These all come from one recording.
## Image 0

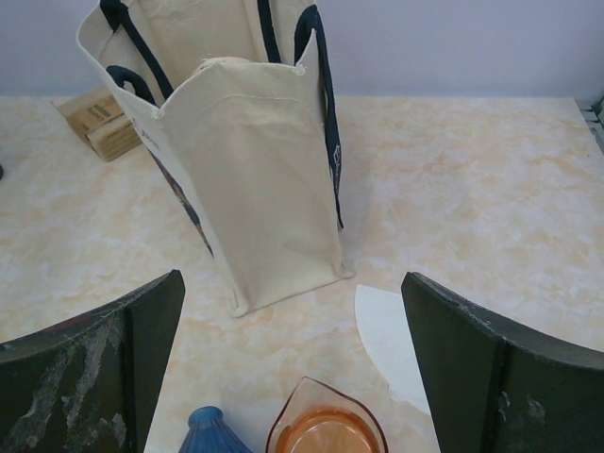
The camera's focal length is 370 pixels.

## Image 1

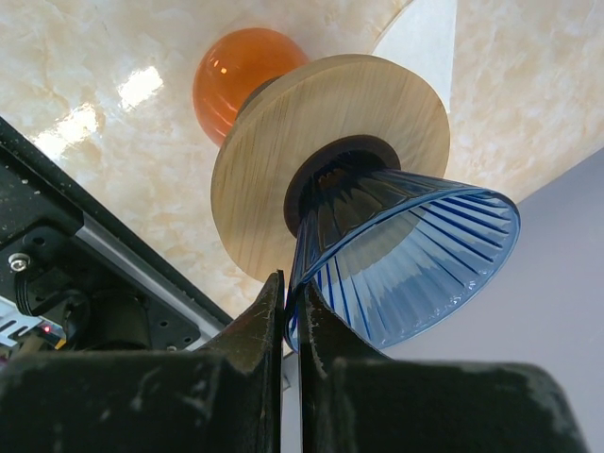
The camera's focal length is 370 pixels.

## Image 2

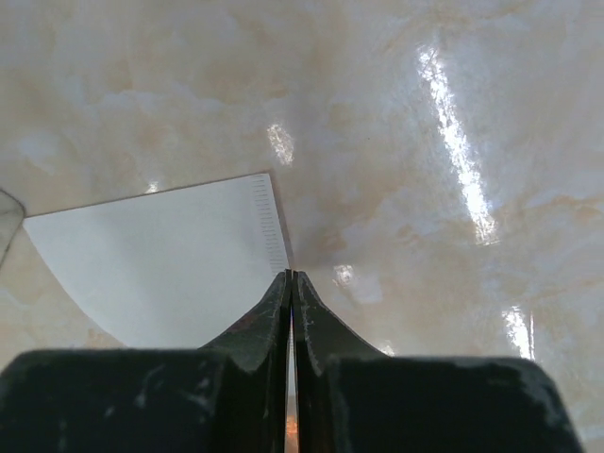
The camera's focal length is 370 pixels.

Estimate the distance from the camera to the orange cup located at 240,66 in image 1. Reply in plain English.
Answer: From where the picture was taken, the orange cup located at 240,66 in image 1 is about 23.7 cm away.
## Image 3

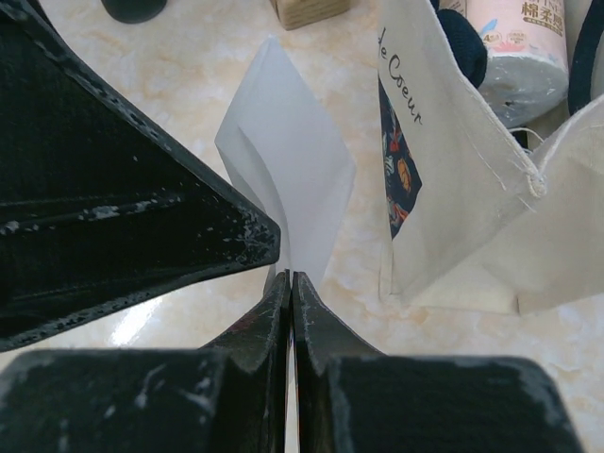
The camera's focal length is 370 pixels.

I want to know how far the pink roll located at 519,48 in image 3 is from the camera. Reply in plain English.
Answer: From the lens, the pink roll located at 519,48 in image 3 is about 27.5 cm away.
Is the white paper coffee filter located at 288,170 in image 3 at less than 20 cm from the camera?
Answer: yes
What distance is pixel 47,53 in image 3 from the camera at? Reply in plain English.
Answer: The distance between the camera and pixel 47,53 in image 3 comes out to 6.6 cm.
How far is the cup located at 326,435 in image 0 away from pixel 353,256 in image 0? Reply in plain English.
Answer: The actual distance between the cup located at 326,435 in image 0 and pixel 353,256 in image 0 is close to 21.6 cm.
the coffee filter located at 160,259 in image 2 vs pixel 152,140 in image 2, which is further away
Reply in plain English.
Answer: Comparing how far the coffee filter located at 160,259 in image 2 and pixel 152,140 in image 2 are from the camera, the farther is the coffee filter located at 160,259 in image 2.
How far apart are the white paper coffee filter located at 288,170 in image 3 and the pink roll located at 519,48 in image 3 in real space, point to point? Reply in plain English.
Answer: Going straight from the white paper coffee filter located at 288,170 in image 3 to the pink roll located at 519,48 in image 3 covers 23.6 cm.
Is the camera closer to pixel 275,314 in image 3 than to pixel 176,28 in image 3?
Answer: yes
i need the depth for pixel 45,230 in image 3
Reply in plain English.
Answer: Pixel 45,230 in image 3 is at a depth of 7.6 cm.
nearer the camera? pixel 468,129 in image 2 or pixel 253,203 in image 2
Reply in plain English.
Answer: Of the two, pixel 468,129 in image 2 and pixel 253,203 in image 2, the one nearest the camera is pixel 468,129 in image 2.
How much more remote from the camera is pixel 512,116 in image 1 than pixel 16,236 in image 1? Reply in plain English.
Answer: The extra depth of pixel 512,116 in image 1 over pixel 16,236 in image 1 is 13.9 cm.
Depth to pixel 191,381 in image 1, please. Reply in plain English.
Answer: The picture puts pixel 191,381 in image 1 at a depth of 3.2 cm.
